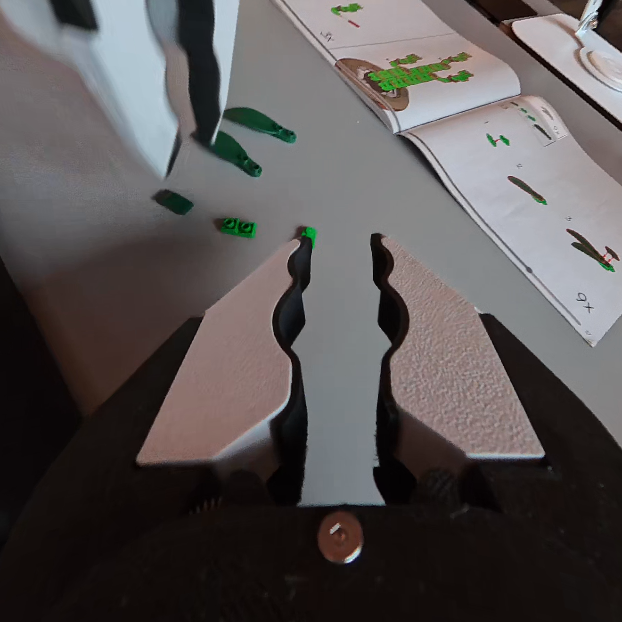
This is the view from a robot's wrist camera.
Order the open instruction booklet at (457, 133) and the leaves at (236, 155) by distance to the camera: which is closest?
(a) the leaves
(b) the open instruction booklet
(a) the leaves
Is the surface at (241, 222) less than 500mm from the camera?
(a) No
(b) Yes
(b) Yes
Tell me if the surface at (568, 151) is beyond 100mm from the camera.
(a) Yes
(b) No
(a) Yes
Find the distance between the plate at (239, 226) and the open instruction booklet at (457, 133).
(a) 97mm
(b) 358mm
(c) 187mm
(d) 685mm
(c) 187mm
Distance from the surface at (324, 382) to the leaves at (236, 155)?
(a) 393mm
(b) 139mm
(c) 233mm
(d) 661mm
(b) 139mm
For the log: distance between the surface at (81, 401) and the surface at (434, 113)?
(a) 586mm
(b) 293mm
(b) 293mm
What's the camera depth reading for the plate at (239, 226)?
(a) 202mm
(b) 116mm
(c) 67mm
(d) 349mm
(a) 202mm
